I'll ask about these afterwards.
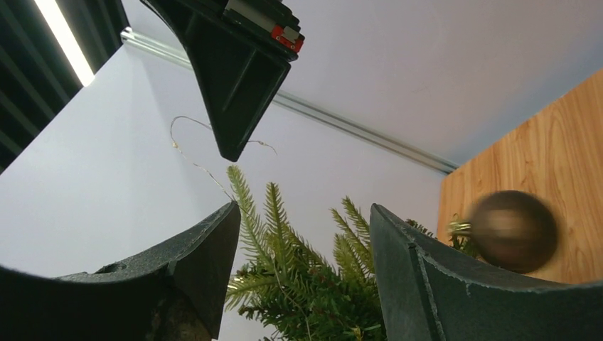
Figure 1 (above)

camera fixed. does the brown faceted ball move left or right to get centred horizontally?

Left.

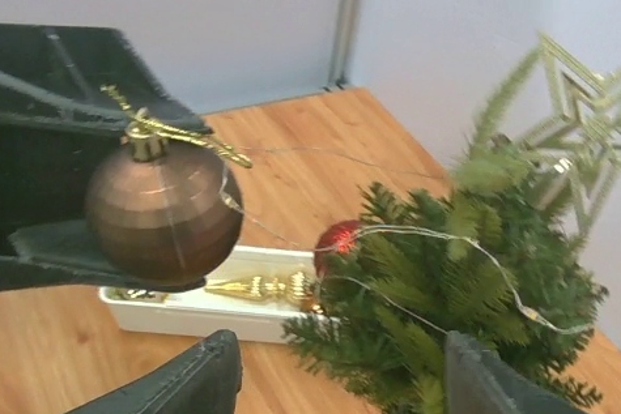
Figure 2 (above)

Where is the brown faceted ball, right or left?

Left.

